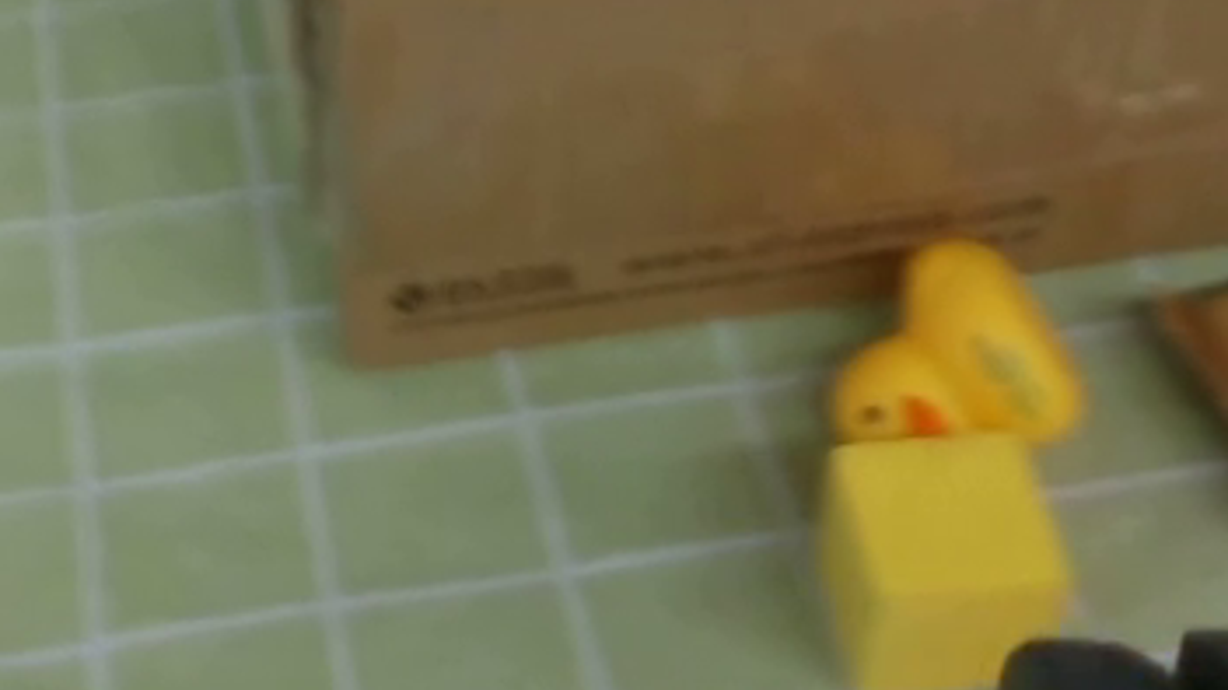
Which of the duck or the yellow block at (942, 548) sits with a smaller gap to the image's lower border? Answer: the yellow block
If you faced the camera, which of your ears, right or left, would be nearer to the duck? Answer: left
